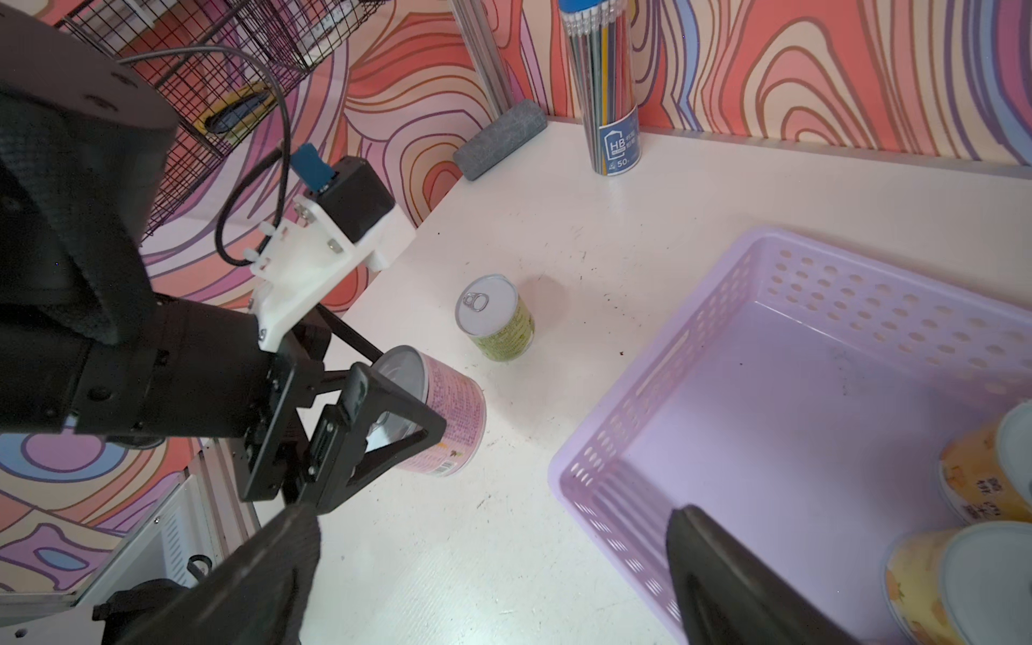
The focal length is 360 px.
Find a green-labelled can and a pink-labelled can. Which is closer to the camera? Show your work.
Green-labelled can: pixel (492, 314), depth ≈ 39.0 cm
Pink-labelled can: pixel (453, 395), depth ≈ 24.5 cm
Compare the depths: 24.5 < 39.0
Closer: pink-labelled can
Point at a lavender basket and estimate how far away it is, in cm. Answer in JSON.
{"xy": [793, 401], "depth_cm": 29.4}
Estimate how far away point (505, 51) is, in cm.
62.5
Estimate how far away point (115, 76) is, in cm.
11.6
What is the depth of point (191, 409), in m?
0.158
